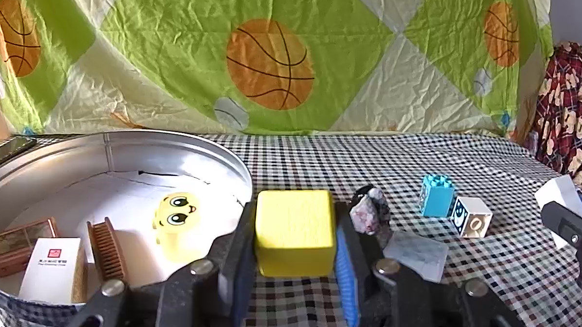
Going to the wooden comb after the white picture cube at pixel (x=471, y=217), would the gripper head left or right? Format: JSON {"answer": "left"}
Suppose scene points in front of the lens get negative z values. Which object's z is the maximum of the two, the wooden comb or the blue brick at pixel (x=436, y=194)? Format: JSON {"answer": "the wooden comb"}
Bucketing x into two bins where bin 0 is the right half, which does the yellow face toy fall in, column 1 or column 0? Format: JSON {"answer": "column 1"}
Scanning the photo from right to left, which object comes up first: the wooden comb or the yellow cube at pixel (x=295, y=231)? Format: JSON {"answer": "the yellow cube"}
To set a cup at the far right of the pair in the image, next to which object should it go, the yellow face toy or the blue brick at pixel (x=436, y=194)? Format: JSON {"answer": "the blue brick"}
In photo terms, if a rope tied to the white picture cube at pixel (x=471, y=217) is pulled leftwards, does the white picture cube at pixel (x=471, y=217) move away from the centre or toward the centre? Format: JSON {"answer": "toward the centre"}
